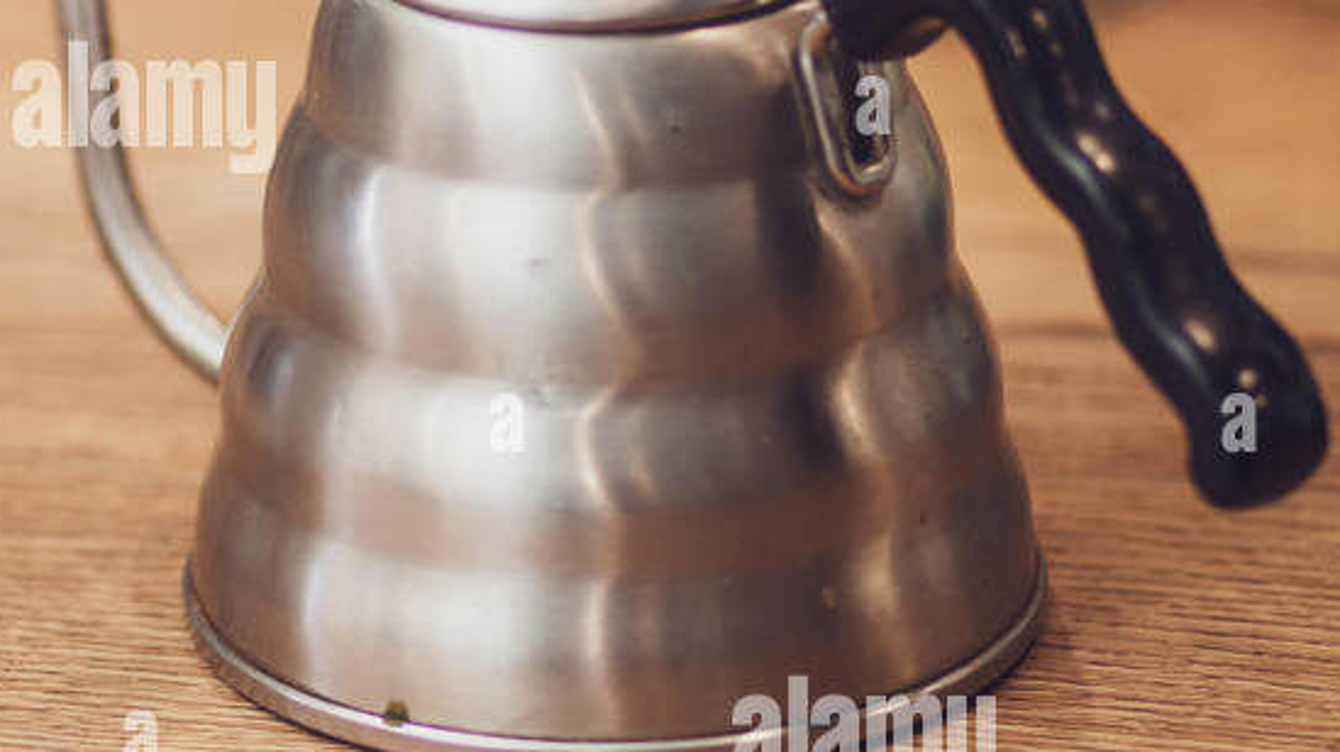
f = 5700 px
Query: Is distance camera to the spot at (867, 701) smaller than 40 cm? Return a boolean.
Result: False
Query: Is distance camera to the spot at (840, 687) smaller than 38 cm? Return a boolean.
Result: False
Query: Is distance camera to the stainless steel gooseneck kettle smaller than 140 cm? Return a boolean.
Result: True
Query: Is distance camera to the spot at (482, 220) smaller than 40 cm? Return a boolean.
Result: False
